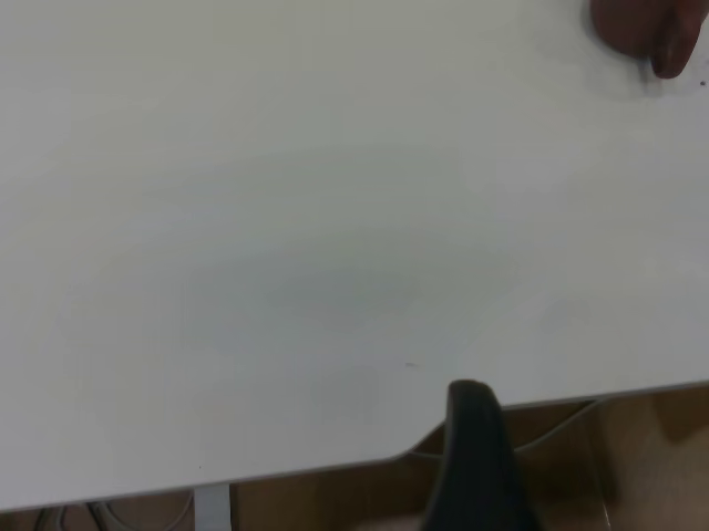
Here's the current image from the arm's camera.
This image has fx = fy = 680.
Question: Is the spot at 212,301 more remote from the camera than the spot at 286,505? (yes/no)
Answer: No.

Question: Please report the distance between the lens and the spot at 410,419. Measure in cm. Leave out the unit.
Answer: 43.2

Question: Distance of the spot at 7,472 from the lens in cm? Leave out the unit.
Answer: 42.6

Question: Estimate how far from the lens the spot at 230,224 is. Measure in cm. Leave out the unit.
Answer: 48.8

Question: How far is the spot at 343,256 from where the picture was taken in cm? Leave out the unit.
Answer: 47.7

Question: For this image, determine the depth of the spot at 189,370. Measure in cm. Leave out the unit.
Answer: 44.9

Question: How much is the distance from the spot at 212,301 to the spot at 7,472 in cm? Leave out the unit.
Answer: 16.3

